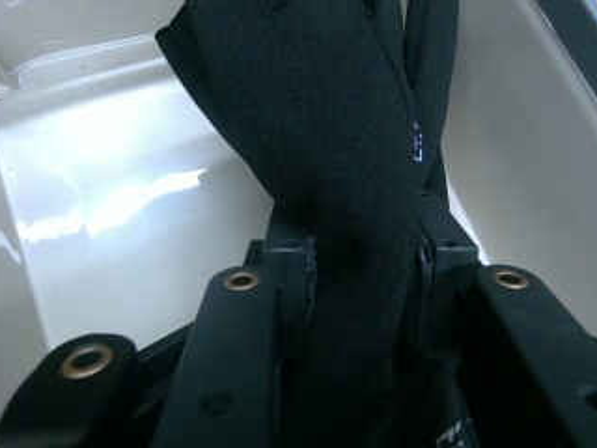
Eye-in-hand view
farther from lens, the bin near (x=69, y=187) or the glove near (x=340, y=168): bin
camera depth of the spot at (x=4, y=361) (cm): 14
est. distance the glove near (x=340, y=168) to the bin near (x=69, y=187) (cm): 13
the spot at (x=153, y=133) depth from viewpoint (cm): 17
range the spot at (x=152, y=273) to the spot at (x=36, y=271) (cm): 4
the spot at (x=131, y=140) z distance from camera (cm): 17
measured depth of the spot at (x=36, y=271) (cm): 15
